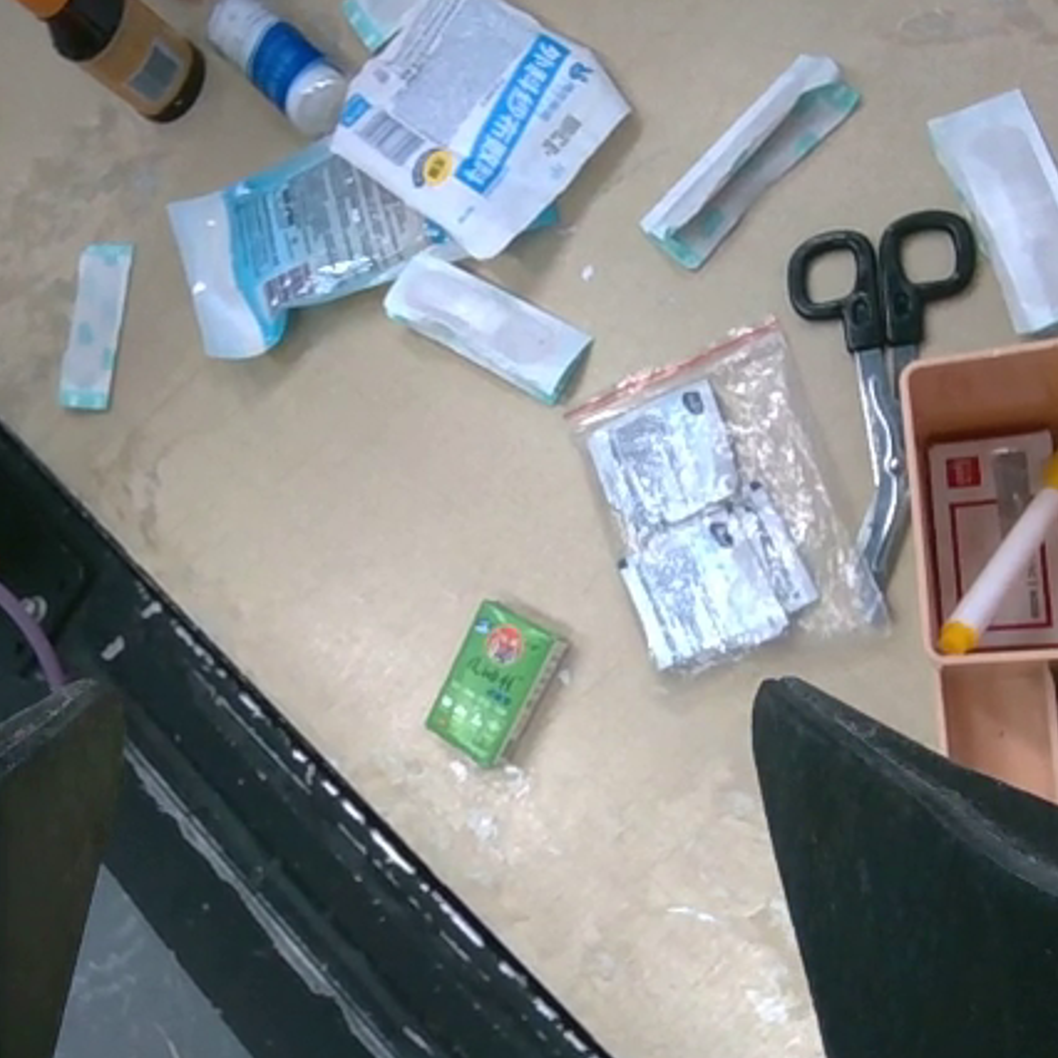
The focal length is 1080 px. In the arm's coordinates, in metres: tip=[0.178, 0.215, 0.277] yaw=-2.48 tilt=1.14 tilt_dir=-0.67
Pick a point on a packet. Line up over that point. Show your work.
Packet: pixel (483, 110)
Spot straight below the gripper: (790, 748)
Offset right in the picture: about -0.102 m
Offset up in the picture: about 0.263 m
Picture right, in the arm's axes = (cos(yaw), sin(yaw)) = (cos(-2.48), sin(-2.48)) = (-0.789, -0.614)
Picture up, in the arm's axes = (-sin(yaw), cos(yaw)) = (0.614, -0.789)
Move = offset right * picture right + offset up * picture up = -0.102 * (-0.789, -0.614) + 0.263 * (0.614, -0.789) = (0.242, -0.145) m
Goal = tip + move = (0.178, 0.215) + (0.242, -0.145) = (0.420, 0.070) m
Length of the move = sqrt(0.242^2 + (-0.145)^2) = 0.282 m
Already lined up (within 0.02 m)? 0.282 >= 0.02, so no
